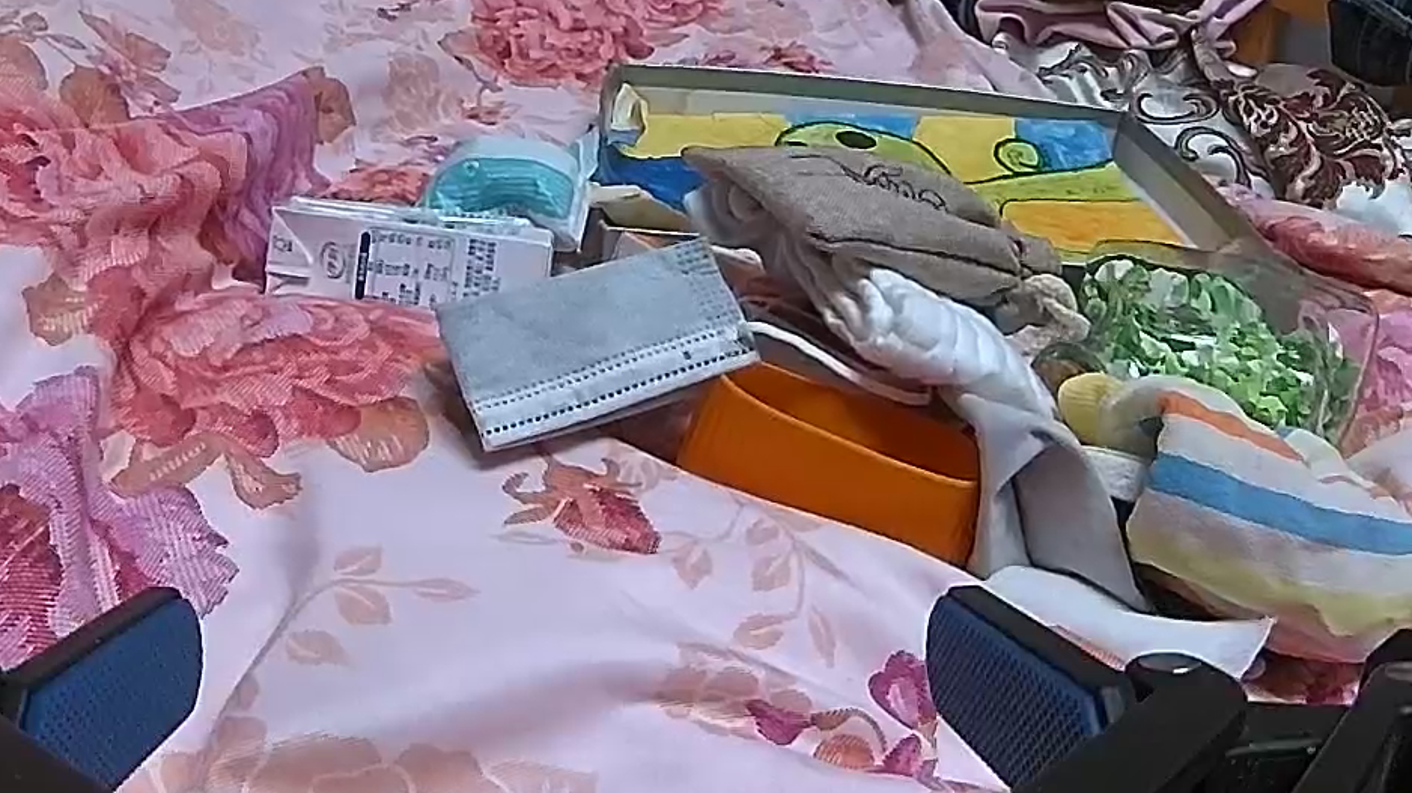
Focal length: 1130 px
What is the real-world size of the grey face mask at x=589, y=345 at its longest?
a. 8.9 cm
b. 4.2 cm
a
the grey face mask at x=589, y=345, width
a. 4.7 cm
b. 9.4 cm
a
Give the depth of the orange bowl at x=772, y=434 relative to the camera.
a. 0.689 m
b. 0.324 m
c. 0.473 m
b
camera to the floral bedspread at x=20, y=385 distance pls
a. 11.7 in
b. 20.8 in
a
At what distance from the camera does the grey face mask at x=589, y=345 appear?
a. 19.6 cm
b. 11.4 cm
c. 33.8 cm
c
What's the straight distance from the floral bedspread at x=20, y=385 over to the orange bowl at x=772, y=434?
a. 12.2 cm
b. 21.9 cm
b
